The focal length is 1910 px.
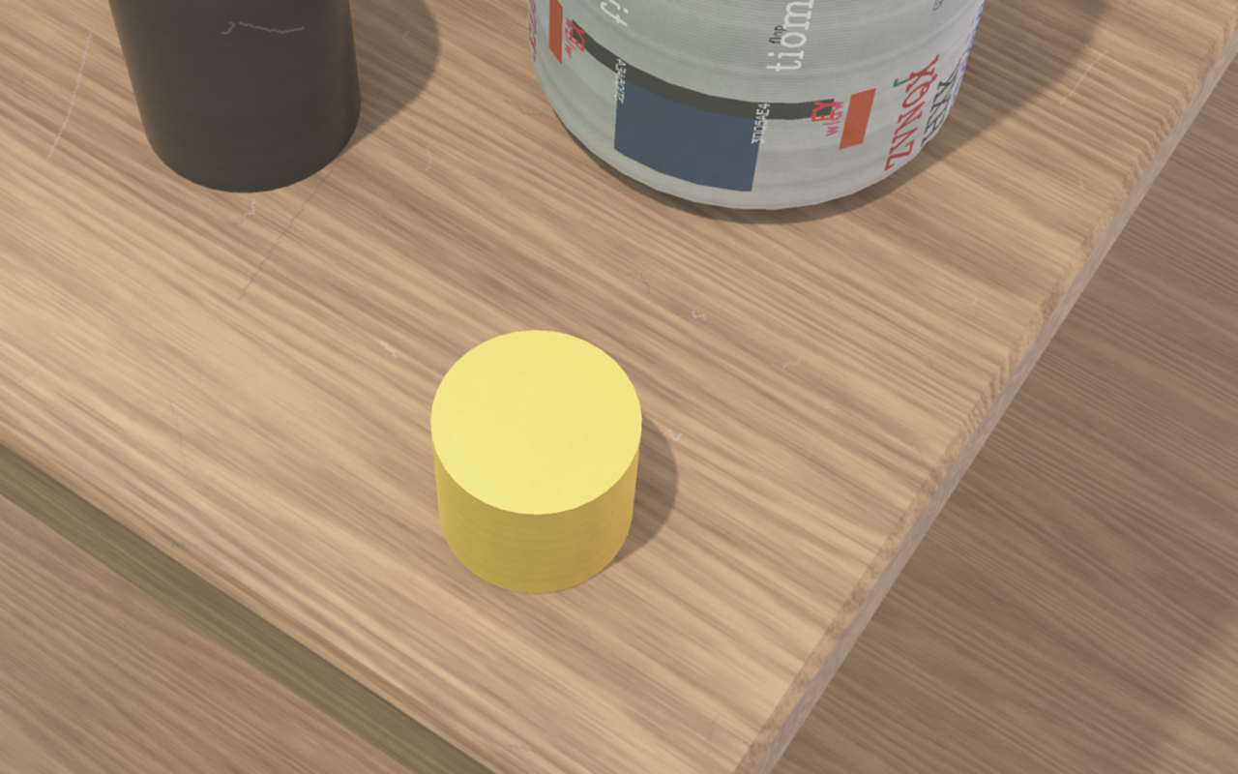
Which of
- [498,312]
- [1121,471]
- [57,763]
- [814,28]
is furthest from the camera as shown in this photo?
[1121,471]

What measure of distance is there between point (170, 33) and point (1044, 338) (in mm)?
148

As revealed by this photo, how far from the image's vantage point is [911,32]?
0.897 feet

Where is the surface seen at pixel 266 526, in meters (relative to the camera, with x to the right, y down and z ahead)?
(-0.051, 0.020, 0.277)

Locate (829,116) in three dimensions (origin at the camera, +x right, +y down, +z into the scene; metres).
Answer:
(0.031, -0.040, 0.283)

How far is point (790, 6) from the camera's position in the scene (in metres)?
0.261

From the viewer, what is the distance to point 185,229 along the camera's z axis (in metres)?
0.303

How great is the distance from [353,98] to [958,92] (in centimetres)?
10.2

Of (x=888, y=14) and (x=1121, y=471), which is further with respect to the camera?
(x=1121, y=471)

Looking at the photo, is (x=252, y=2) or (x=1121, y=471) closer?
(x=252, y=2)

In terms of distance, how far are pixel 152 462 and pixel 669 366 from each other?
0.079 metres

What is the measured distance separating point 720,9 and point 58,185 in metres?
0.114

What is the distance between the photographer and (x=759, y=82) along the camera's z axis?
275 mm

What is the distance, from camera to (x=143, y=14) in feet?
0.897

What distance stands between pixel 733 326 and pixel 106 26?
0.392ft

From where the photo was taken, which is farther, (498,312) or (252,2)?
(498,312)

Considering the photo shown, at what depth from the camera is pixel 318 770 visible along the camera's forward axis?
1.116 meters

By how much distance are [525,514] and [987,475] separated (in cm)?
101.5

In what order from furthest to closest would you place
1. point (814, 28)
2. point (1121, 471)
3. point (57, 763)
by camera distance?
point (1121, 471)
point (57, 763)
point (814, 28)

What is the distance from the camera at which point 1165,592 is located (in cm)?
119.7

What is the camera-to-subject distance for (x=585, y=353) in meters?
0.264

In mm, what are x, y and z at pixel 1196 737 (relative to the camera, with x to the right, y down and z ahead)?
(348, 211, 1149)

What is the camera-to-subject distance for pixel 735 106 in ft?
0.920
